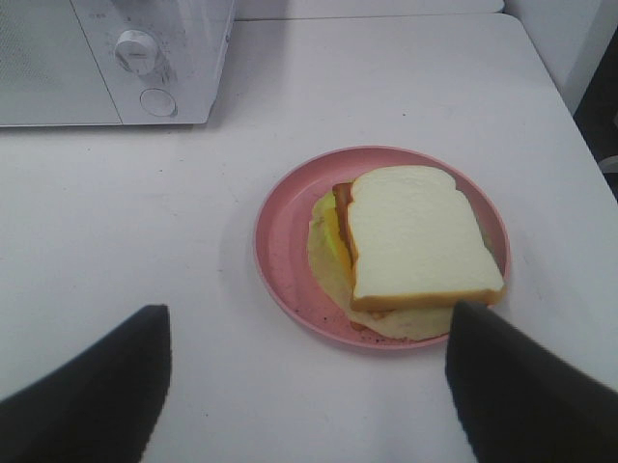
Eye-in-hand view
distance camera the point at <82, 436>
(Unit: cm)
7.5 centimetres

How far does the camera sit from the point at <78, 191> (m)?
0.487 metres

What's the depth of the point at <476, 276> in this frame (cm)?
35.0 centimetres

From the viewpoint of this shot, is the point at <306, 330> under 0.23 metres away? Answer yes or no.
no

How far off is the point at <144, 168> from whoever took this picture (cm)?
50.5 centimetres

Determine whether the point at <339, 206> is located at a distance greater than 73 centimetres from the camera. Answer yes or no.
no

